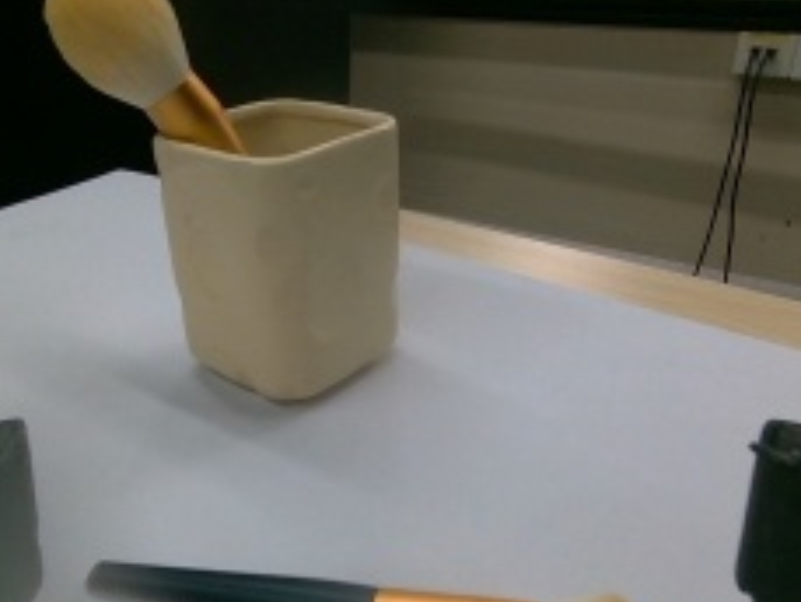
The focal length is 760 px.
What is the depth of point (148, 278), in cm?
45.8
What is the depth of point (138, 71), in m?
0.279
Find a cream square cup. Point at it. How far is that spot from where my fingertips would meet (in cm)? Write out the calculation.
Where the fingertips would meet: at (380, 442), depth: about 11.2 cm
Cream square cup: at (281, 215), depth: about 27.9 cm
Ahead = object depth - fingertip depth = 27.9 - 11.2 = 16.7 cm
Right of the fingertips: about -2.3 cm
Down from the fingertips: about -7.3 cm
Distance = sqrt(ahead^2 + right^2 + down^2) = sqrt(16.7^2 + (-2.3)^2 + (-7.3)^2) = 18.4 cm
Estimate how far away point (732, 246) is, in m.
1.362
